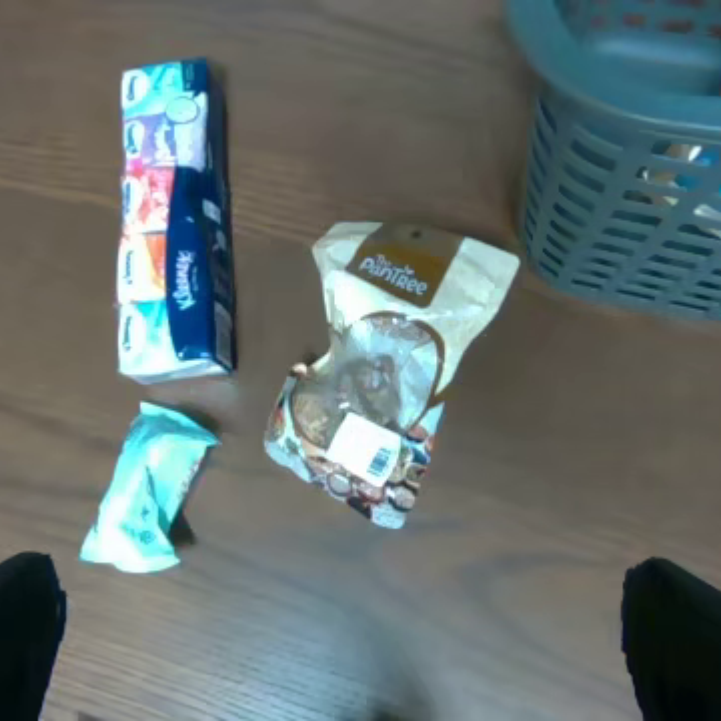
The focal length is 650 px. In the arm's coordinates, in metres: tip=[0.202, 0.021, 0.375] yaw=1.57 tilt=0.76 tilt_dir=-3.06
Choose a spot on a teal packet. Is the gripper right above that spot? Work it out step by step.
Teal packet: at (167, 441)
Spot straight below the gripper: (378, 566)
Offset right in the picture ≈ -0.148 m
Offset up in the picture ≈ 0.085 m
Picture right, in the arm's axes = (cos(yaw), sin(yaw)) = (cos(1.57), sin(1.57)) = (0.001, 1.000)
Picture up, in the arm's axes = (-sin(yaw), cos(yaw)) = (-1.000, 0.001)
Move = offset right * picture right + offset up * picture up = -0.148 * (0.001, 1.000) + 0.085 * (-1.000, 0.001) = (-0.085, -0.148) m
Target = tip + move = (0.202, 0.021) + (-0.085, -0.148) = (0.117, -0.127) m
Distance to move = sqrt((-0.085)^2 + (-0.148)^2) = 0.171 m
Lined up (within 0.02 m)? 0.171 >= 0.02, so no
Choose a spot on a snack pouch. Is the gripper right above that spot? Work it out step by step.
Snack pouch: at (417, 281)
Spot straight below the gripper: (378, 566)
Offset right in the picture ≈ 0.031 m
Offset up in the picture ≈ 0.198 m
Picture right, in the arm's axes = (cos(yaw), sin(yaw)) = (cos(1.57), sin(1.57)) = (0.001, 1.000)
Picture up, in the arm's axes = (-sin(yaw), cos(yaw)) = (-1.000, 0.001)
Move = offset right * picture right + offset up * picture up = 0.031 * (0.001, 1.000) + 0.198 * (-1.000, 0.001) = (-0.198, 0.031) m
Target = tip + move = (0.202, 0.021) + (-0.198, 0.031) = (0.004, 0.052) m
Distance to move = sqrt((-0.198)^2 + 0.031^2) = 0.200 m
Lined up (within 0.02 m)? 0.200 >= 0.02, so no
